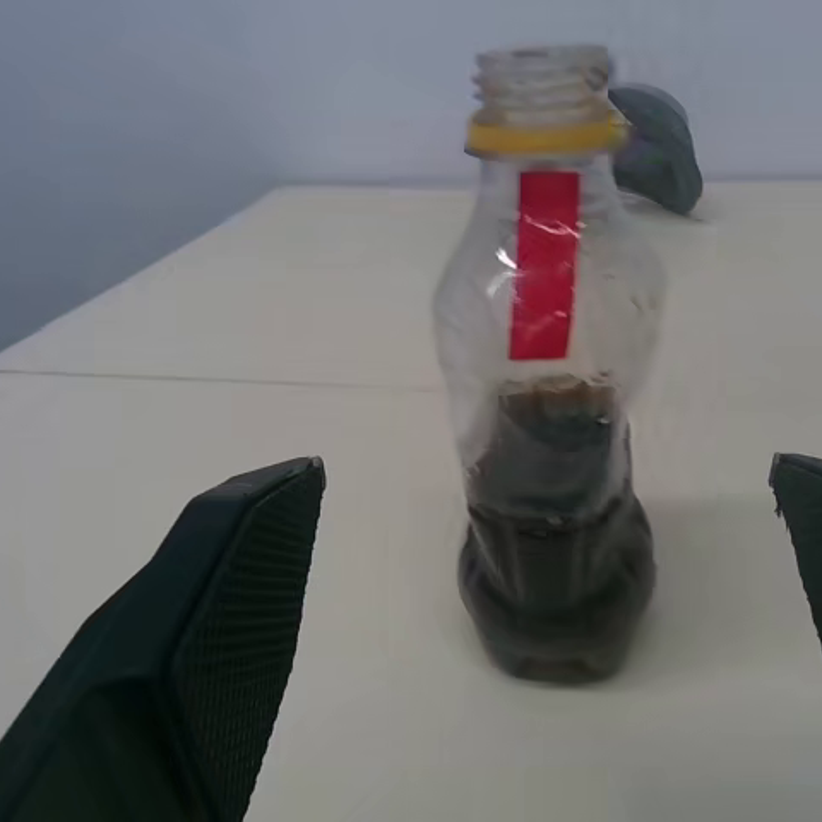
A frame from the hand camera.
### How broad is the red label?
Roughly 1.2 cm.

### what length is the red label
Roughly 3.7 cm.

### depth from camera for the red label
Roughly 13.8 cm.

